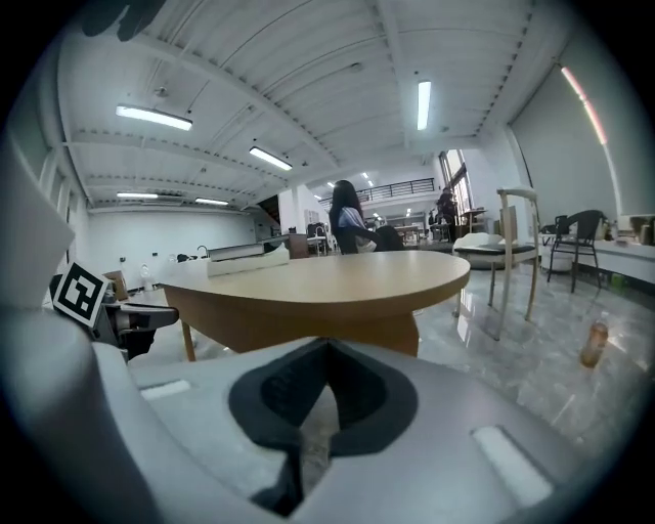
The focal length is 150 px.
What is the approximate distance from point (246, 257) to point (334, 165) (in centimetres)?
436.2

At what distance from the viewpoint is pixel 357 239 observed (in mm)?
1395

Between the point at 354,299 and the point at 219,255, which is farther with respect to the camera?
the point at 219,255

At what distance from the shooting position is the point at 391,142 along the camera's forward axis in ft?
10.302

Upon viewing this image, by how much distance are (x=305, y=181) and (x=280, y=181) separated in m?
0.850

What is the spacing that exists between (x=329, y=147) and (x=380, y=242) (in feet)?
10.749

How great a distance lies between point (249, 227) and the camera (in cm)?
541.7

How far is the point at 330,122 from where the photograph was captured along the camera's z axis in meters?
2.412

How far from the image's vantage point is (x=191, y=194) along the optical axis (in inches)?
147.09

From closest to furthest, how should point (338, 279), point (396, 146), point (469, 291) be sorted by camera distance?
point (338, 279) → point (469, 291) → point (396, 146)

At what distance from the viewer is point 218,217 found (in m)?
4.837

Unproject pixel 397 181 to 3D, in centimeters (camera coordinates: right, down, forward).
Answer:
(261.2, -304.1, 521.9)

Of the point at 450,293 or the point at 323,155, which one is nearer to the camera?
the point at 450,293

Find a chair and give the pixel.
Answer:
(517, 256)

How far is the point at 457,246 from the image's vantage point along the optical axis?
6.709ft

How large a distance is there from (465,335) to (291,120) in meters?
3.583

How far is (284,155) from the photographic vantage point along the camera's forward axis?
332.5 cm

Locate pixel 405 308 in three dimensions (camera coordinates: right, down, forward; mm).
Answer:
(59, 36, 110)
